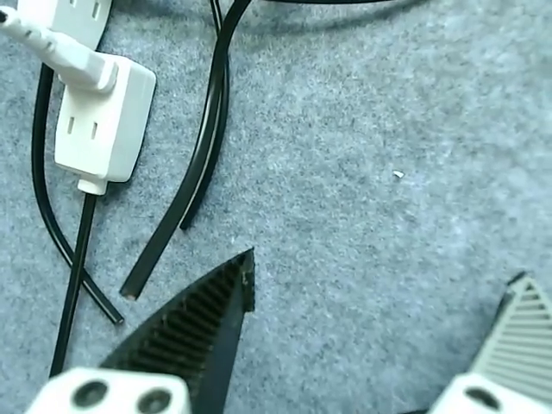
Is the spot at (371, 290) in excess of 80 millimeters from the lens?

yes

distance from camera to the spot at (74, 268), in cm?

roughly 17.0 centimeters

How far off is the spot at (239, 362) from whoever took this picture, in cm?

roughly 15.3 centimeters

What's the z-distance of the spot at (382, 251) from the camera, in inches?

roughly 5.4 inches

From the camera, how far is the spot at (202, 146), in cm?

roughly 13.9 centimeters

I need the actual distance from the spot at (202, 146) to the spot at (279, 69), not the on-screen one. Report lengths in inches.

roughly 1.7 inches

